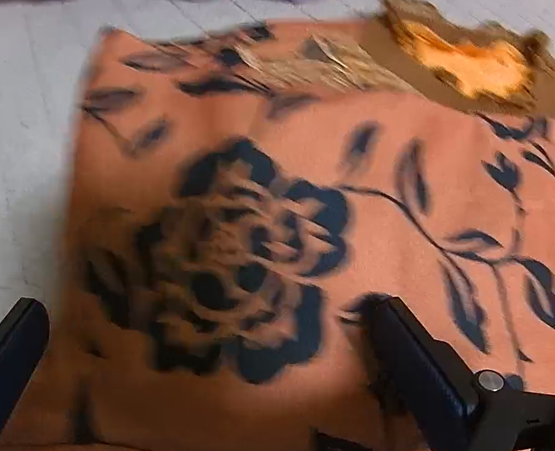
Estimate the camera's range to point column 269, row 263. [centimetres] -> 10.4 centimeters.
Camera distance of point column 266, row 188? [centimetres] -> 11.1 centimeters.
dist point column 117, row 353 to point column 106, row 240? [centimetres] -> 3.4 centimeters.
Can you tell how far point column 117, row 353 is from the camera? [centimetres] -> 9.3 centimeters.
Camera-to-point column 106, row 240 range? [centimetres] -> 10.3 centimeters.
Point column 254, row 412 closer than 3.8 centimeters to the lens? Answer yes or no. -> No.
